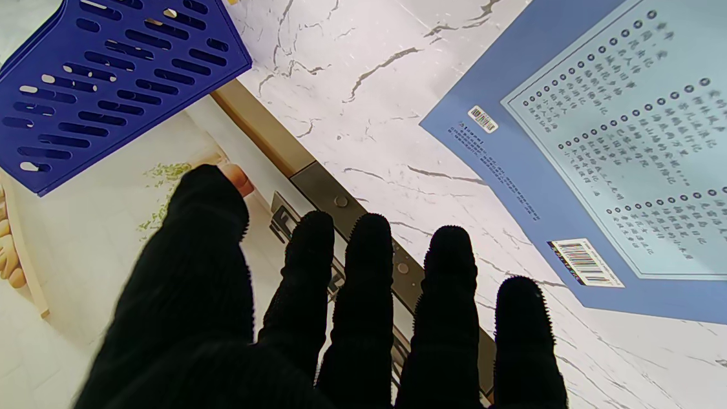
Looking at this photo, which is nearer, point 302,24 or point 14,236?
point 302,24

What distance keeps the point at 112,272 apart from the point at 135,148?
0.32 meters

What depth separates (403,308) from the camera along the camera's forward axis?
462 mm

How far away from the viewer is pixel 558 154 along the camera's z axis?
0.15 metres

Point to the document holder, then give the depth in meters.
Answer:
(112, 70), 0.388 meters

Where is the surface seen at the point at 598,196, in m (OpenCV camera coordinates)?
(0.097, -0.003, 0.146)

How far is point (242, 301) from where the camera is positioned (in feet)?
0.20

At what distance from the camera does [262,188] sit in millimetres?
727

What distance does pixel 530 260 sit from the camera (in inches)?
9.26

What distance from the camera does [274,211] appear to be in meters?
0.69

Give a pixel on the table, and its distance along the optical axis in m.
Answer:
[363, 95], 0.284 m

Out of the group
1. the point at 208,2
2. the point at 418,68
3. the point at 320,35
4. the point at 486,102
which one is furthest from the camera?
the point at 208,2

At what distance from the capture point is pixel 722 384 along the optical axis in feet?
0.54

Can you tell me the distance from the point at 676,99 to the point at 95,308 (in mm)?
785

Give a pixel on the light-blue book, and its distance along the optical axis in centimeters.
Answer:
(641, 160), 12.3 centimeters

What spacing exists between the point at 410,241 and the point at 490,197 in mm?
190

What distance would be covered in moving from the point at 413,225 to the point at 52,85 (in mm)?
407

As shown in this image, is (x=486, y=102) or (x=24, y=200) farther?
(x=24, y=200)

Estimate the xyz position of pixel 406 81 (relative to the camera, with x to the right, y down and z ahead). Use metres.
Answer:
(0.027, -0.078, 0.225)

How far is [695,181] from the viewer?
4.44 inches
